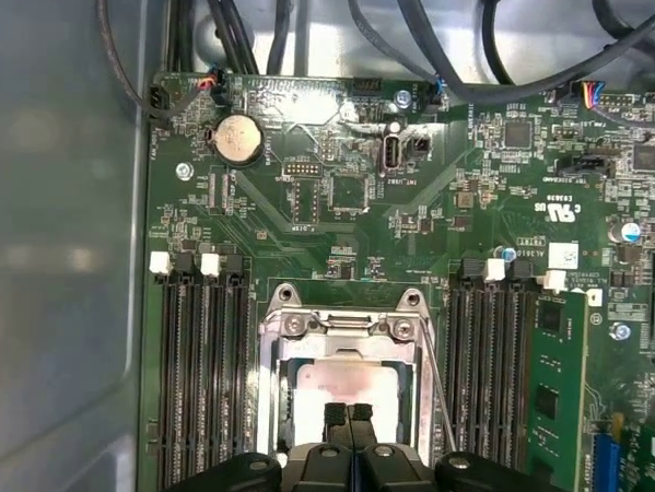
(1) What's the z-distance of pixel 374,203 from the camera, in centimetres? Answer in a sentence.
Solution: It's 19.1 cm away.
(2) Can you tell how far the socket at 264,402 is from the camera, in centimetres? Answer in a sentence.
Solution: The camera is 18.7 cm from the socket at 264,402.
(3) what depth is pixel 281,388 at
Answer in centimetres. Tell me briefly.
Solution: Looks like 18.6 cm.
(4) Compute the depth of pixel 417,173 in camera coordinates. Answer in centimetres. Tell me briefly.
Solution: Maybe 19.1 cm.
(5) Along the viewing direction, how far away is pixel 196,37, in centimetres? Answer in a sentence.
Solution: I'd estimate 20.7 cm.
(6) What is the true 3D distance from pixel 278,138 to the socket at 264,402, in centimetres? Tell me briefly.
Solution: Best guess: 11.5 cm.
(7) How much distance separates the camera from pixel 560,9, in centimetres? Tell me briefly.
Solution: Depth: 20.7 cm.
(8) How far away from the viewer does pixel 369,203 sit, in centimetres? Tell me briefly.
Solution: 19.1 cm, roughly.
